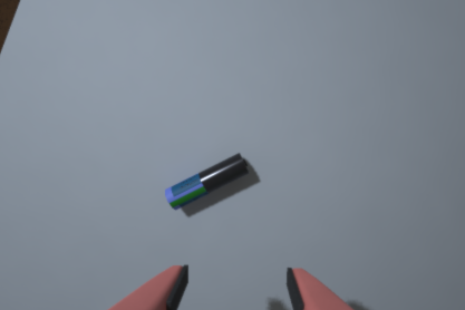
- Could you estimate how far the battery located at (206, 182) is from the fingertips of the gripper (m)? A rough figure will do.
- About 0.08 metres.
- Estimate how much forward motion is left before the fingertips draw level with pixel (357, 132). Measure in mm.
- About 93 millimetres.
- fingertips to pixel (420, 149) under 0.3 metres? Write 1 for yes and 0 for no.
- 1
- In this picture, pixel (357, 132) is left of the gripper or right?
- Right.
